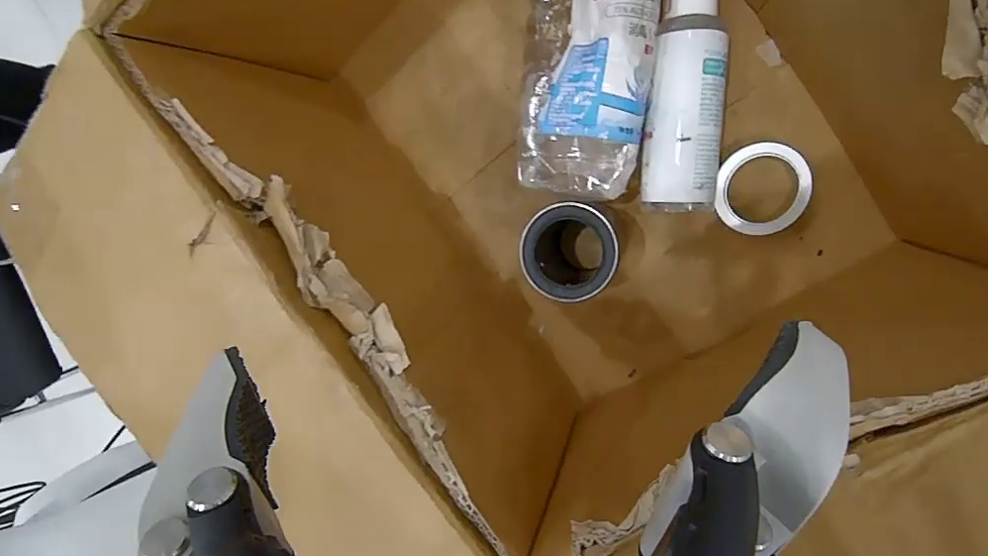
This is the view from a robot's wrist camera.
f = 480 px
### For my lab report, what is the width of the black sleeve near x=532, y=256, in millimeters?
I'd estimate 51 millimetres.

### Taking depth into account, what's the distance between the white spray bottle near x=686, y=96 and the black sleeve near x=532, y=256, in millimeters?
Just about 112 millimetres.

